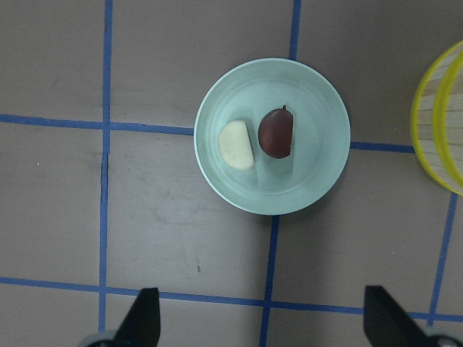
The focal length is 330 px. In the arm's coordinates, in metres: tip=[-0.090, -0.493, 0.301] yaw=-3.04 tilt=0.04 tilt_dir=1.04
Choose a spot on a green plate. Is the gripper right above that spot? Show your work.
Green plate: at (280, 186)
Where the gripper would land: (248, 185)
Error right in the image ≈ 0.044 m
Error up in the image ≈ -0.001 m
Image right, in the arm's axes = (cos(yaw), sin(yaw)) = (cos(-3.04), sin(-3.04)) = (-0.995, -0.101)
Image up, in the arm's axes = (-sin(yaw), cos(yaw)) = (0.101, -0.995)
Move = error right · image right + error up · image up = 0.044 · (-0.995, -0.101) + (-0.001) · (0.101, -0.995) = (-0.044, -0.003) m
Goal = tip + move = (-0.090, -0.493) + (-0.044, -0.003) = (-0.134, -0.496) m
Length of the move = √((-0.044)² + (-0.003)²) = 0.044 m
Lined up (within 0.02 m)? 0.044 ≥ 0.02, so no
